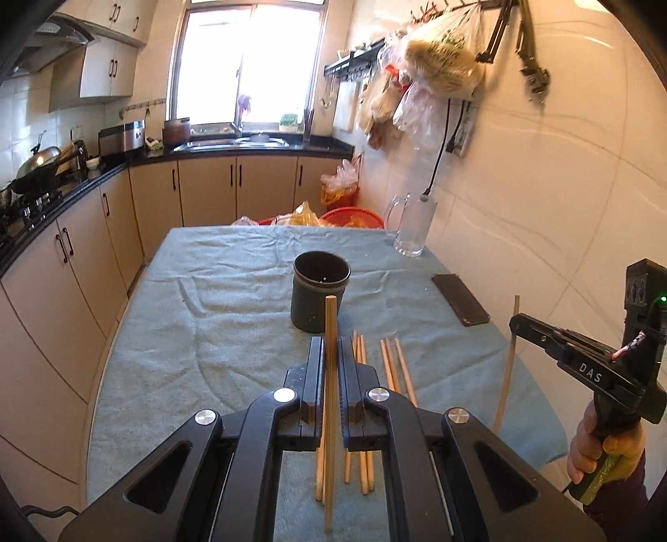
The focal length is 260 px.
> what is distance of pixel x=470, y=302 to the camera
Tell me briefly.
The depth is 50.3 centimeters.
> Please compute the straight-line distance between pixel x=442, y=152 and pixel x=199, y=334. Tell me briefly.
My estimate is 84.6 centimeters.
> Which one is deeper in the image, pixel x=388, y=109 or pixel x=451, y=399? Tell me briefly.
I think pixel x=388, y=109.
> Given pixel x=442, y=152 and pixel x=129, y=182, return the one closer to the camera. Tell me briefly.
Pixel x=442, y=152, I think.
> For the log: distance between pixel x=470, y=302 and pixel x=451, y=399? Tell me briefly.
Roughly 26.2 centimeters.
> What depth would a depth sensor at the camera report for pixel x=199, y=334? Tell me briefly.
I'd say 34.2 centimeters.
